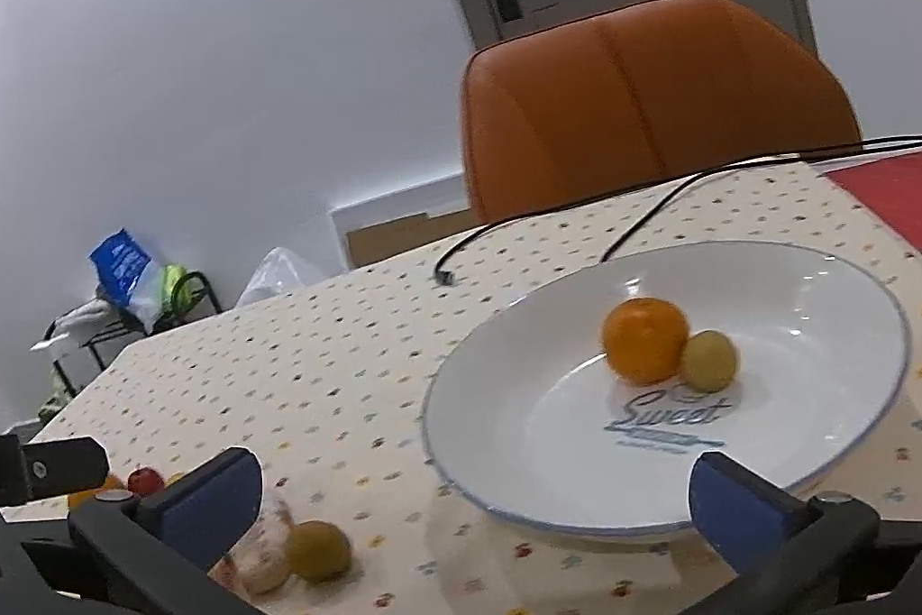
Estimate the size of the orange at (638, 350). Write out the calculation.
True size ≈ 4.0 cm
Edge pixels: (629, 381), (655, 298)
Apparent size = sqrt((655 - 629)^2 + (381 - 298)^2) = 87 px
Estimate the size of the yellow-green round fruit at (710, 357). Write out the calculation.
True size ≈ 2.7 cm
Edge pixels: (700, 390), (719, 332)
Apparent size = sqrt((719 - 700)^2 + (390 - 332)^2) = 61 px
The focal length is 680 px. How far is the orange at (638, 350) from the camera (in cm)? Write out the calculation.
Depth = focal length * true size / apparent size = 680 * 4.0 / 87 = 31.3 cm
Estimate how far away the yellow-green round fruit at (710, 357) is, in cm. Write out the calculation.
Depth = focal length * true size / apparent size = 680 * 2.7 / 61 = 30.1 cm
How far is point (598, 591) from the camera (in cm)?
21.5
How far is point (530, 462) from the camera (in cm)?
28.4
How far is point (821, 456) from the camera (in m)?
0.200
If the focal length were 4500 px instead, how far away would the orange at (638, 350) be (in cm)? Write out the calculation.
Depth = focal length * true size / apparent size = 4500 * 4.0 / 87 = 206.9 cm
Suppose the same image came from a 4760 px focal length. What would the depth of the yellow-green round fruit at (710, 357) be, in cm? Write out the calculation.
Depth = focal length * true size / apparent size = 4760 * 2.7 / 61 = 210.7 cm
